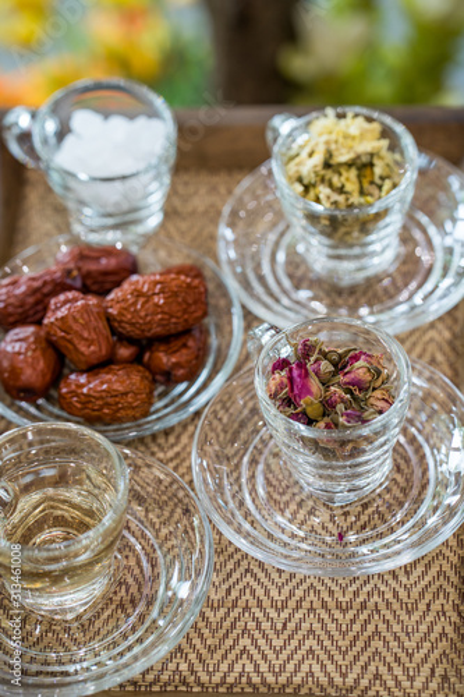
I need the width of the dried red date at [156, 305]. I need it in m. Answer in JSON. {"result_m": 0.028}
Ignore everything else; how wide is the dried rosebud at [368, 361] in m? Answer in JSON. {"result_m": 0.013}
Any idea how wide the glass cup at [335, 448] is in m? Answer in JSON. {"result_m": 0.057}
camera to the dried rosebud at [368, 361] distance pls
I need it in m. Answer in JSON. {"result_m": 0.575}
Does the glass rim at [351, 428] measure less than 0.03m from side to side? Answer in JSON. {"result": false}
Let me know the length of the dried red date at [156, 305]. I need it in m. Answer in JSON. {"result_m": 0.045}
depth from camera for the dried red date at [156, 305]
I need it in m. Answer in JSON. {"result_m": 0.642}
